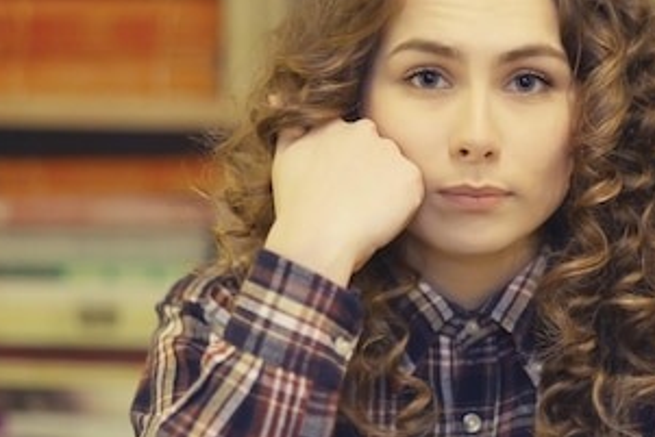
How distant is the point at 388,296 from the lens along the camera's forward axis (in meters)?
1.55

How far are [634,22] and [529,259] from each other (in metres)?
0.23

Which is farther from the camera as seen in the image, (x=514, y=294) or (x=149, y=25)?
(x=149, y=25)

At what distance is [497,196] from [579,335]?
0.49ft

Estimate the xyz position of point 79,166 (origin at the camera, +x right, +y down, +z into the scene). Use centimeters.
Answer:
(-34, -7, 250)

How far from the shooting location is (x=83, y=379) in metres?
2.51

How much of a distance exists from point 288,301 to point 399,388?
0.72 ft

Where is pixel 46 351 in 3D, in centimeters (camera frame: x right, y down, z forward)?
(-38, 18, 250)

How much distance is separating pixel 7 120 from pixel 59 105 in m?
0.07

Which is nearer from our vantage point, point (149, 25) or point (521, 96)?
point (521, 96)

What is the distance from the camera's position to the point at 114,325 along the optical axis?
8.18 feet

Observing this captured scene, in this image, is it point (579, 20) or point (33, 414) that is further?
point (33, 414)

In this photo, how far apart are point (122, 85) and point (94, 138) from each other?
11 cm

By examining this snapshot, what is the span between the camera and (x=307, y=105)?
5.01 ft

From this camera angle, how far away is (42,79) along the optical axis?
2.46 meters

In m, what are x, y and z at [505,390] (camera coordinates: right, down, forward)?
(0.15, 0.15, 1.56)

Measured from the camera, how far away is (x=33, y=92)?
2.46 metres

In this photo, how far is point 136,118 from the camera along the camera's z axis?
246 cm

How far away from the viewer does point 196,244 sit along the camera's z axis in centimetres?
249

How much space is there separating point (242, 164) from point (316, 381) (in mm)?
379

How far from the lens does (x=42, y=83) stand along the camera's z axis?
2.46 m
